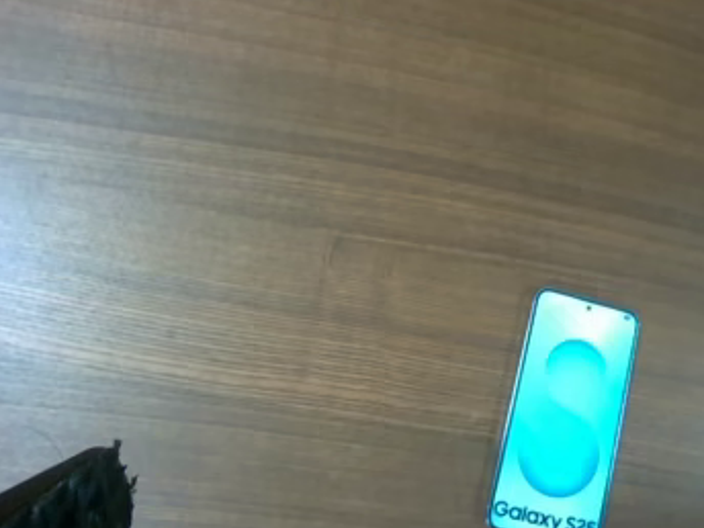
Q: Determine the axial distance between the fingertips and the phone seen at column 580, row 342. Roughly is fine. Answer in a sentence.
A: The gripper's remaining advance to be level with the phone seen at column 580, row 342 is 28 centimeters.
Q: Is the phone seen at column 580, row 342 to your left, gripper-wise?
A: no
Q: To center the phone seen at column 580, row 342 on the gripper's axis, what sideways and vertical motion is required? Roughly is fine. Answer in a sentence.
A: To center the phone seen at column 580, row 342 on the tool axis, the gripper moves 8 centimeters right and 16 centimeters down.
